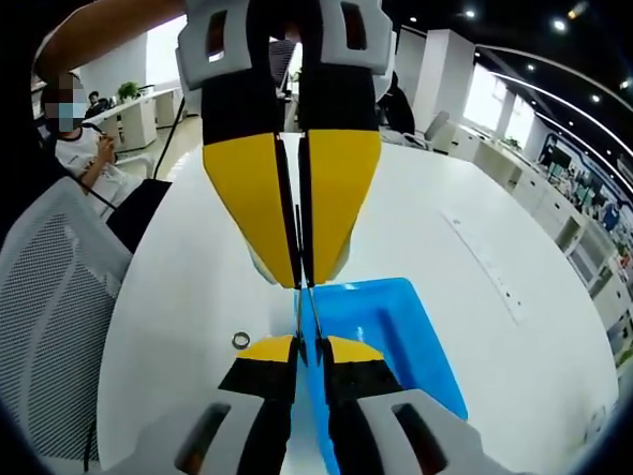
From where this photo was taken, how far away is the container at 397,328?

Roughly 224 mm.

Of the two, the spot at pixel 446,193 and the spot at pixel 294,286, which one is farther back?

The spot at pixel 446,193, by depth.

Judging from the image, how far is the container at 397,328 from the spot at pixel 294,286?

Just about 197 mm.

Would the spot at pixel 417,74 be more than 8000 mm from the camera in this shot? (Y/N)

N

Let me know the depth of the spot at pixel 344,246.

The camera is 69 mm from the spot at pixel 344,246.

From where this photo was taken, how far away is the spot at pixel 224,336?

201 mm.

